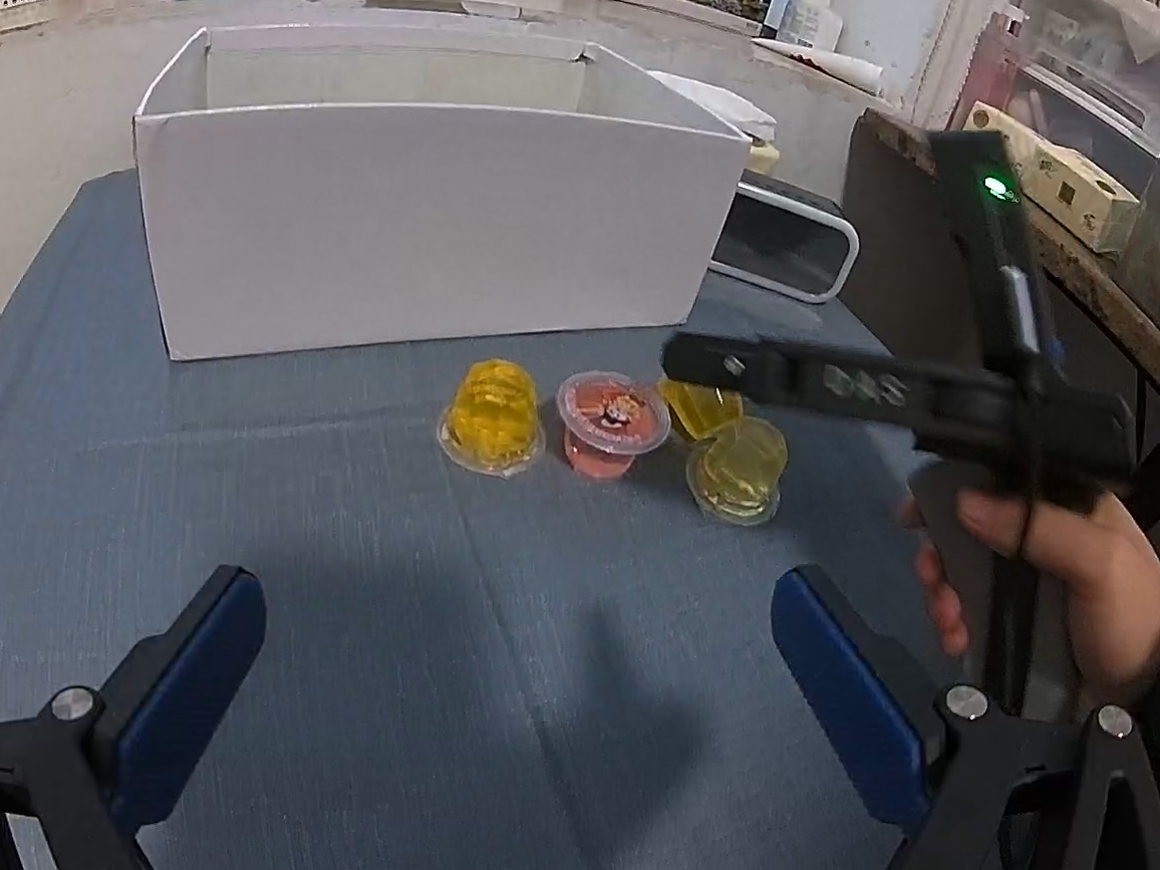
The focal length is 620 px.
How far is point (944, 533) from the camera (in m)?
0.166
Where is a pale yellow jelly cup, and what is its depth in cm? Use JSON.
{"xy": [738, 471], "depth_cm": 25.1}
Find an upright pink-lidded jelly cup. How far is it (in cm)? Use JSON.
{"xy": [612, 425], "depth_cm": 23.9}
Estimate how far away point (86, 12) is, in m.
0.354
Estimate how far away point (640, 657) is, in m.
0.197
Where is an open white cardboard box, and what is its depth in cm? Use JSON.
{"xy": [424, 230], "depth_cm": 25.8}
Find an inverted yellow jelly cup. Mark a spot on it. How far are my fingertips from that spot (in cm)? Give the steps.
Where the fingertips would meet: at (521, 552), depth ≈ 13.1 cm
Inverted yellow jelly cup: at (492, 418), depth ≈ 24.3 cm
Ahead = object depth - fingertip depth = 24.3 - 13.1 = 11.2 cm
Right of the fingertips ≈ -1.2 cm
Down from the fingertips ≈ -2.4 cm
Straight-line distance = √(ahead² + right² + down²) = √(11.2² + (-1.2)² + (-2.4)²) = 11.5 cm
